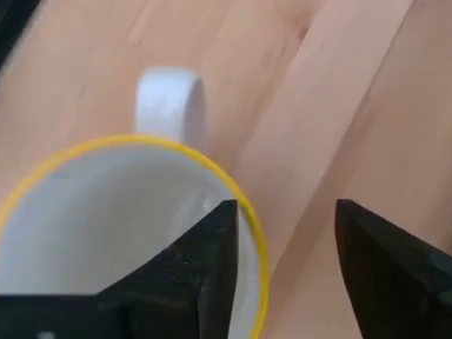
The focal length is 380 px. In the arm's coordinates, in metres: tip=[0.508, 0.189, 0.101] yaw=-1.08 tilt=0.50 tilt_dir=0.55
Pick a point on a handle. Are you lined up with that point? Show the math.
Handle: at (170, 100)
Where the gripper would land: (278, 206)
Offset right in the picture ~ -0.038 m
Offset up in the picture ~ 0.035 m
Picture right, in the arm's axes = (cos(yaw), sin(yaw)) = (cos(-1.08), sin(-1.08)) = (0.471, -0.882)
Picture up, in the arm's axes = (-sin(yaw), cos(yaw)) = (0.882, 0.471)
Move = offset right * picture right + offset up * picture up = -0.038 * (0.471, -0.882) + 0.035 * (0.882, 0.471) = (0.013, 0.050) m
Target = tip + move = (0.508, 0.189) + (0.013, 0.050) = (0.521, 0.239) m
Length of the move = sqrt(0.013**2 + 0.050**2) = 0.052 m
Lined up (within 0.02 m)? 0.052 >= 0.02, so no
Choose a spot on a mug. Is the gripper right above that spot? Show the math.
Mug: at (91, 210)
Where the gripper would land: (278, 206)
Offset right in the picture ~ -0.064 m
Offset up in the picture ~ 0.000 m
Picture right, in the arm's axes = (cos(yaw), sin(yaw)) = (cos(-1.08), sin(-1.08)) = (0.471, -0.882)
Picture up, in the arm's axes = (-sin(yaw), cos(yaw)) = (0.882, 0.471)
Move = offset right * picture right + offset up * picture up = -0.064 * (0.471, -0.882) + 0.000 * (0.882, 0.471) = (-0.030, 0.056) m
Target = tip + move = (0.508, 0.189) + (-0.030, 0.056) = (0.478, 0.245) m
Length of the move = sqrt((-0.030)**2 + 0.056**2) = 0.064 m
Lined up (within 0.02 m)? 0.064 >= 0.02, so no
